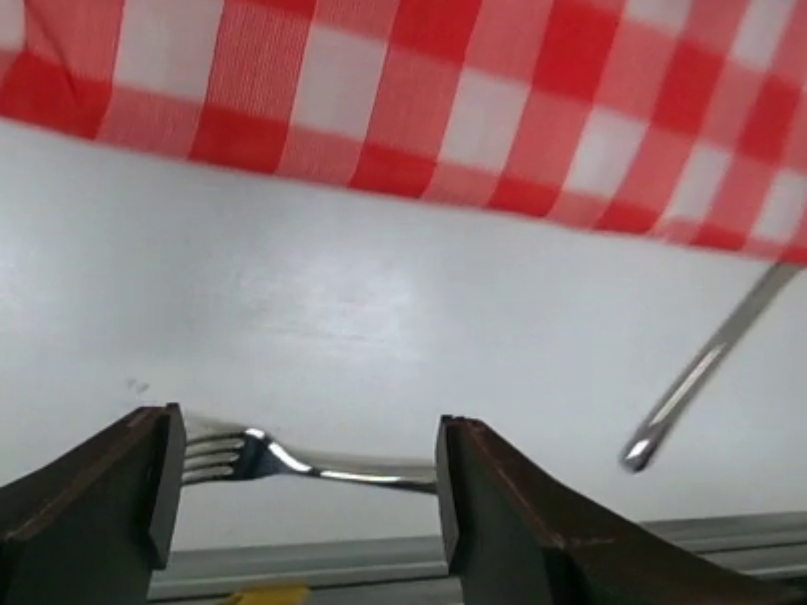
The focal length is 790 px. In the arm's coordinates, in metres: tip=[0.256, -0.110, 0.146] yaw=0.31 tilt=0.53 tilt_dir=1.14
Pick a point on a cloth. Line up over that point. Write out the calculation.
Cloth: pixel (459, 29)
Where the gripper would land: (167, 203)
Error right in the picture ≈ 0.100 m
Error up in the picture ≈ 0.053 m
Picture right, in the arm's axes = (cos(yaw), sin(yaw)) = (cos(0.31), sin(0.31)) = (0.952, 0.305)
Picture up, in the arm's axes = (-sin(yaw), cos(yaw)) = (-0.305, 0.952)
Move = error right * picture right + error up * picture up = 0.100 * (0.952, 0.305) + 0.053 * (-0.305, 0.952) = (0.079, 0.081) m
New position = tip + move = (0.256, -0.110) + (0.079, 0.081) = (0.335, -0.029) m
Length of the move = sqrt(0.079^2 + 0.081^2) = 0.113 m
Lined up already (within 0.02 m)? 0.113 >= 0.02, so no
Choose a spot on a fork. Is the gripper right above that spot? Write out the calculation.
Fork: pixel (223, 453)
Where the gripper would land: (167, 203)
Error right in the picture ≈ 0.012 m
Error up in the picture ≈ -0.109 m
Picture right, in the arm's axes = (cos(yaw), sin(yaw)) = (cos(0.31), sin(0.31)) = (0.952, 0.305)
Picture up, in the arm's axes = (-sin(yaw), cos(yaw)) = (-0.305, 0.952)
Move = error right * picture right + error up * picture up = 0.012 * (0.952, 0.305) + (-0.109) * (-0.305, 0.952) = (0.045, -0.100) m
New position = tip + move = (0.256, -0.110) + (0.045, -0.100) = (0.301, -0.210) m
Length of the move = sqrt(0.045^2 + (-0.100)^2) = 0.110 m
Lined up (within 0.02 m)? 0.110 >= 0.02, so no
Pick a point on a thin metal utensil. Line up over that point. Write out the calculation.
Thin metal utensil: pixel (641, 449)
Where the gripper would land: (167, 203)
Error right in the picture ≈ 0.237 m
Error up in the picture ≈ -0.164 m
Picture right, in the arm's axes = (cos(yaw), sin(yaw)) = (cos(0.31), sin(0.31)) = (0.952, 0.305)
Picture up, in the arm's axes = (-sin(yaw), cos(yaw)) = (-0.305, 0.952)
Move = error right * picture right + error up * picture up = 0.237 * (0.952, 0.305) + (-0.164) * (-0.305, 0.952) = (0.276, -0.084) m
New position = tip + move = (0.256, -0.110) + (0.276, -0.084) = (0.532, -0.194) m
Length of the move = sqrt(0.276^2 + (-0.084)^2) = 0.288 m
Lined up already (within 0.02 m)? 0.288 >= 0.02, so no
